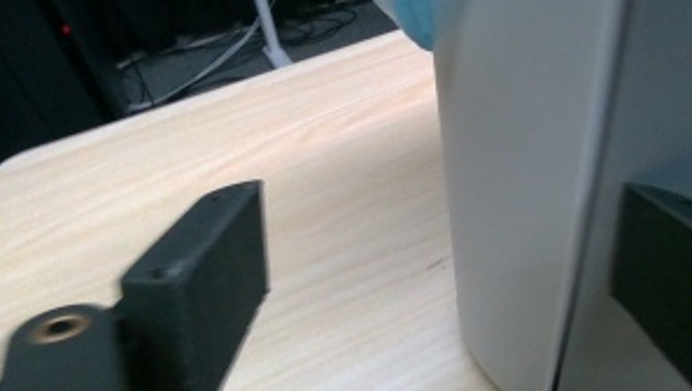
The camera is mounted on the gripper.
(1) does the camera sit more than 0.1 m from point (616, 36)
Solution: No
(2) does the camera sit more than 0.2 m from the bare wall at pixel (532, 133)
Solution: No
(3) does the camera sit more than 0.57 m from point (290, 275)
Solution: No
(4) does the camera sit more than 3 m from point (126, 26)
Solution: No
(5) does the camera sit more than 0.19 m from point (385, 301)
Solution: Yes
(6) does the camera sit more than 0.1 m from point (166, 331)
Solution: No
